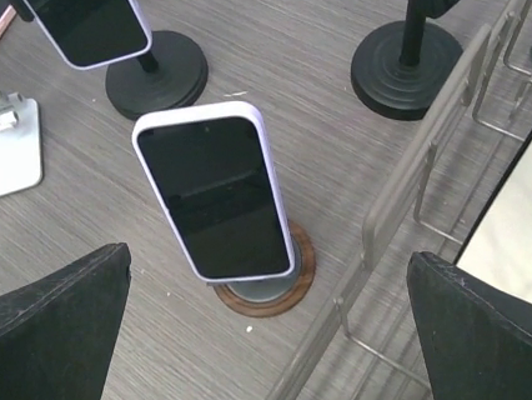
Is the phone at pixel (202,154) narrower than a width of 180 mm?
Answer: Yes
does moving the brown stand at pixel (269,298) to the phone mean bringing it closer to the camera or farther from the camera?
Answer: Closer
Direction check: does moving the brown stand at pixel (269,298) to the black round-base stand at pixel (164,79) mean going left or right in the image?
Answer: Left
with the black round-base stand at pixel (164,79) as reference, is the brown stand at pixel (269,298) up or down in the image
Answer: Down
